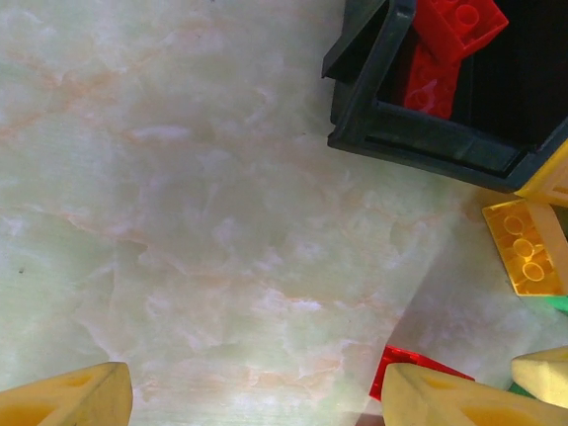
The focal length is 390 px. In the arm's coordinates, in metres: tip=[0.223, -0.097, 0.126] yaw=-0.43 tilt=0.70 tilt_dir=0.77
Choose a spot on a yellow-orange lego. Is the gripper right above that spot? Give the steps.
Yellow-orange lego: at (525, 227)
Where the gripper would land: (193, 320)
Gap right in the picture: about 0.198 m
Gap up in the picture: about 0.056 m
Picture right, in the arm's axes = (cos(yaw), sin(yaw)) = (cos(-0.43), sin(-0.43)) = (0.909, -0.417)
Picture up, in the arm's axes = (-sin(yaw), cos(yaw)) = (0.417, 0.909)
Move = gap right * picture right + gap up * picture up = 0.198 * (0.909, -0.417) + 0.056 * (0.417, 0.909) = (0.203, -0.032) m
Target = tip + move = (0.223, -0.097) + (0.203, -0.032) = (0.426, -0.129) m
Length of the move = sqrt(0.203^2 + (-0.032)^2) = 0.206 m
Lined up (within 0.02 m)? 0.206 >= 0.02, so no
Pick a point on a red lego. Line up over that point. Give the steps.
Red lego: at (454, 29)
Where the gripper would land: (193, 320)
Gap right in the picture: about 0.129 m
Gap up in the picture: about 0.157 m
Picture right, in the arm's axes = (cos(yaw), sin(yaw)) = (cos(-0.43), sin(-0.43)) = (0.909, -0.417)
Picture up, in the arm's axes = (-sin(yaw), cos(yaw)) = (0.417, 0.909)
Move = gap right * picture right + gap up * picture up = 0.129 * (0.909, -0.417) + 0.157 * (0.417, 0.909) = (0.183, 0.089) m
Target = tip + move = (0.223, -0.097) + (0.183, 0.089) = (0.406, -0.008) m
Length of the move = sqrt(0.183^2 + 0.089^2) = 0.203 m
Lined up to begin with (within 0.02 m)? 0.203 >= 0.02, so no
